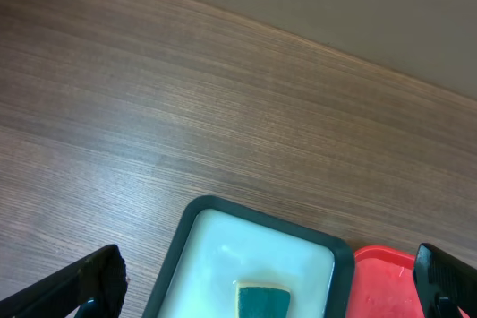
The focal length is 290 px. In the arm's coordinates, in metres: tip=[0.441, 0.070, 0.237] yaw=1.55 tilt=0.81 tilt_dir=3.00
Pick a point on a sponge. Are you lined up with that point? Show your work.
Sponge: at (262, 299)
Going straight down, the gripper lands at: (241, 262)
Gap right in the picture ≈ 0.022 m
Gap up in the picture ≈ -0.035 m
Picture right, in the arm's axes = (cos(yaw), sin(yaw)) = (cos(1.55), sin(1.55)) = (0.021, 1.000)
Picture up, in the arm's axes = (-sin(yaw), cos(yaw)) = (-1.000, 0.021)
Move = gap right × picture right + gap up × picture up = 0.022 × (0.021, 1.000) + (-0.035) × (-1.000, 0.021) = (0.035, 0.021) m
Goal = tip + move = (0.441, 0.070) + (0.035, 0.021) = (0.476, 0.091) m
Distance to move = √(0.035² + 0.021²) = 0.041 m
Lined up (within 0.02 m)? 0.041 ≥ 0.02, so no
